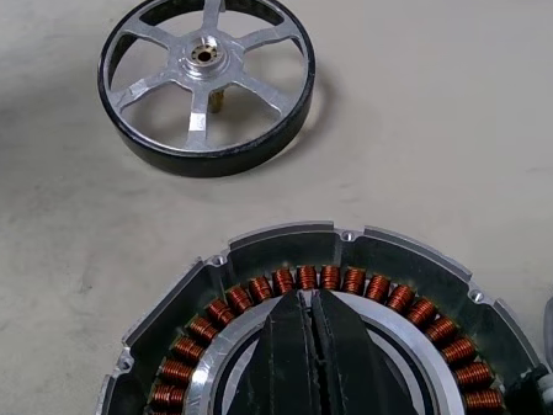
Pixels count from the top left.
Question: Measure how far pixel 112,278 and pixel 159,223 are from each other.
(a) 2.4 cm
(b) 4.6 cm
Answer: a

Question: Determine whether pixel 159,223 is positioned farther from the camera than pixel 416,271.
(a) Yes
(b) No
Answer: a

Question: I want to know how far pixel 112,278 is from the camera.
(a) 7.6 cm
(b) 3.9 cm
(c) 2.0 cm
(d) 14.8 cm
Answer: d

Question: Can you tell me whether pixel 207,116 or pixel 414,262 is closer to the camera?
(a) pixel 414,262
(b) pixel 207,116
Answer: a

Question: What is the distance between pixel 416,271 and pixel 408,302, measured point to point (centimetres)?
Answer: 0.7 cm

